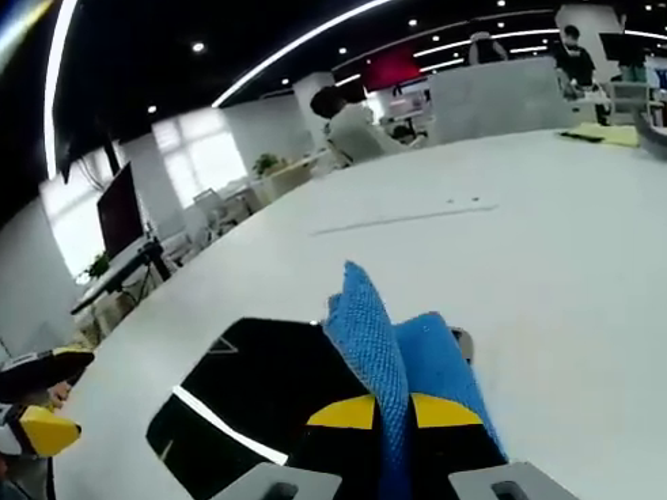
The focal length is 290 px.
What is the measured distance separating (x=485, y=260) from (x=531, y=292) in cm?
6.0

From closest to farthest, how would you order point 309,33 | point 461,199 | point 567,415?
1. point 567,415
2. point 461,199
3. point 309,33

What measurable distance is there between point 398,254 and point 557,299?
18.1 cm

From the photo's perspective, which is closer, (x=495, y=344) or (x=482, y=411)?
(x=482, y=411)

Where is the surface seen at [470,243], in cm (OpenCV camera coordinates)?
(12.2, -0.7, 23.6)

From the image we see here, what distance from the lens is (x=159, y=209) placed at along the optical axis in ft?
12.343

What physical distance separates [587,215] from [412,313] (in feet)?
0.554

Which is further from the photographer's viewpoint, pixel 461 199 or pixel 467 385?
pixel 461 199

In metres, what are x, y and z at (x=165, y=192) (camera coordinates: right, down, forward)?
(-2.627, -0.909, 3.829)

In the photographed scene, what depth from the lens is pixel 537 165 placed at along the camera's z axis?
295 mm

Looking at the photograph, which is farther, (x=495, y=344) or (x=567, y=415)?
(x=495, y=344)

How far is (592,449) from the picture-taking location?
5.4 cm

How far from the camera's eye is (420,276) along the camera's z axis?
0.780 feet

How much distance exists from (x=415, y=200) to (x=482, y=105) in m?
0.625

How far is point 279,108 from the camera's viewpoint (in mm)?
5284

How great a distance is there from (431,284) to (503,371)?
110 mm

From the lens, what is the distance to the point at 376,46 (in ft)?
15.122

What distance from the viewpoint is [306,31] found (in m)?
3.448

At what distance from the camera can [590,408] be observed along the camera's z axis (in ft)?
0.226

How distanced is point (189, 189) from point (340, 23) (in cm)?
347.7

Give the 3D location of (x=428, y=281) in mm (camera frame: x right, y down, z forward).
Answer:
(77, 26, 224)

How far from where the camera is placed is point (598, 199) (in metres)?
0.168

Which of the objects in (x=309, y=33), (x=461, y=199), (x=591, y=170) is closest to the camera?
(x=591, y=170)
